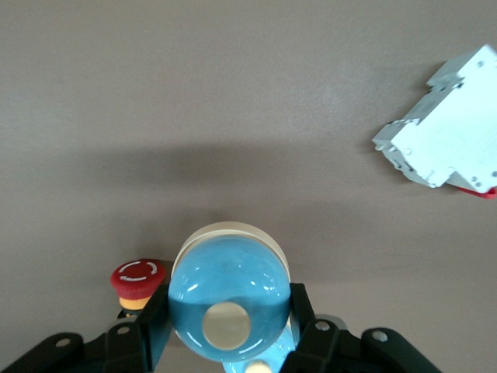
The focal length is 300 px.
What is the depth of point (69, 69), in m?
0.217
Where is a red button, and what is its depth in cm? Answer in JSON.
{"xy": [135, 280], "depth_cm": 21.4}
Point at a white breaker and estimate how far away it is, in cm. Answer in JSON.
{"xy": [443, 143], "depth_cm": 17.9}
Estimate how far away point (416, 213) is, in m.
0.222
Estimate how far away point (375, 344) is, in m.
0.100
